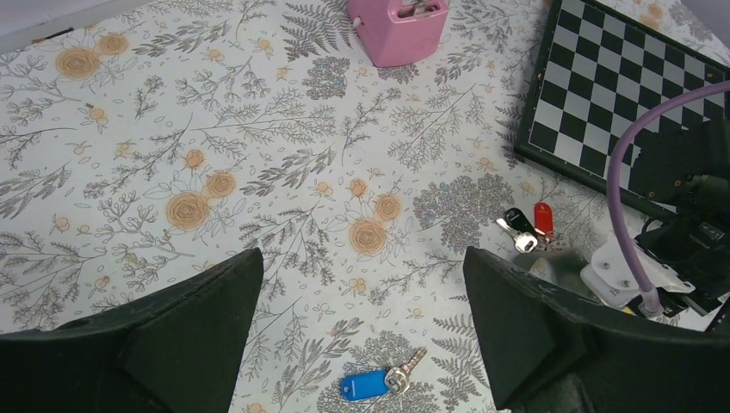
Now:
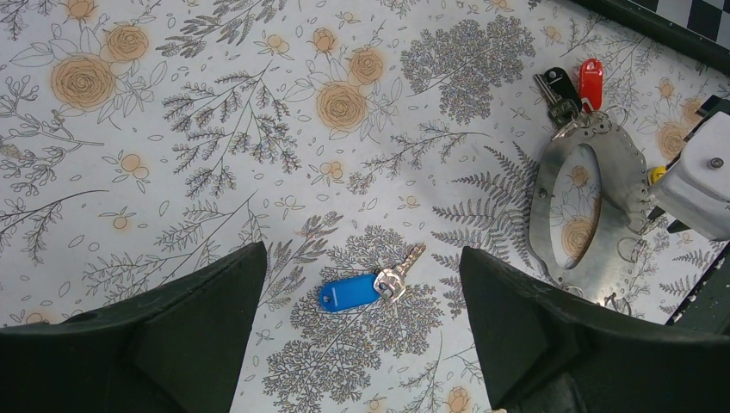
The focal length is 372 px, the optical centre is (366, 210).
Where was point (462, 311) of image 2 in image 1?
[455, 407]
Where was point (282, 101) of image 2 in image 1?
[325, 231]
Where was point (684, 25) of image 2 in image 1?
[625, 187]
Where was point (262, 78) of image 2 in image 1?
[312, 213]
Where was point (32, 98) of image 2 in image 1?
[152, 220]
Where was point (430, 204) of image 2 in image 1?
[432, 316]
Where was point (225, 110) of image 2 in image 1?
[283, 235]
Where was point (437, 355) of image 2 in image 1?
out of view
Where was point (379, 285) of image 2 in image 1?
[388, 380]
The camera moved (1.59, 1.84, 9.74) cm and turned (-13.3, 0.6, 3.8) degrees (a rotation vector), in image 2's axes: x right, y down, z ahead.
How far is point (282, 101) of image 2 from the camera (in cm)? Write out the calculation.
Match in image 1: (325, 231)
Lens distortion: small
Without the rotation = (325, 231) rotated by (13.3, -0.6, -3.8) degrees = (319, 147)
Shift in y = 147 - 101 = 46 px
Pixels from centre = 147 - 210 = -63 px
Depth = (focal length * move down - pixels from centre * move ahead) / shift = (372 * 1.84 - (-63) * 9.74) / 46 = (684.48 - (-613.62)) / 46 = 1298.1 / 46 = 28.2 cm
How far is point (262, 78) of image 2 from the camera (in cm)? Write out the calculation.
Match in image 1: (312, 213)
Lens distortion: small
Without the rotation = (312, 213) rotated by (13.3, -0.6, -3.8) degrees = (304, 129)
Shift in y = 129 - 78 = 51 px
Pixels from centre = 129 - 210 = -81 px
Depth = (focal length * move down - pixels from centre * move ahead) / shift = (372 * 1.84 - (-81) * 9.74) / 51 = (684.48 - (-788.94)) / 51 = 1473.42 / 51 = 28.9 cm
